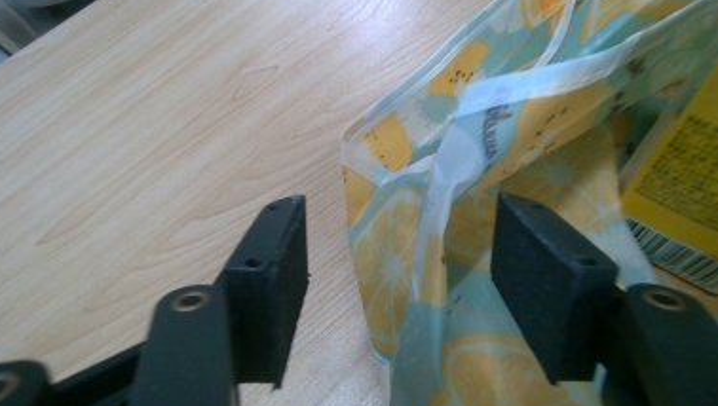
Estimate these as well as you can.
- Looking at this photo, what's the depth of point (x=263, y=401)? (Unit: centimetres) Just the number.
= 15.1
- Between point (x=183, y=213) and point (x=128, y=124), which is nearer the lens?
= point (x=183, y=213)
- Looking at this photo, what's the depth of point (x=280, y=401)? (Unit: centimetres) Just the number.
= 15.0
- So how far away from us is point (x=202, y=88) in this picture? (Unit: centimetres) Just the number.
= 24.1
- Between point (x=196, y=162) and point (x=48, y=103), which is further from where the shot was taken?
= point (x=48, y=103)
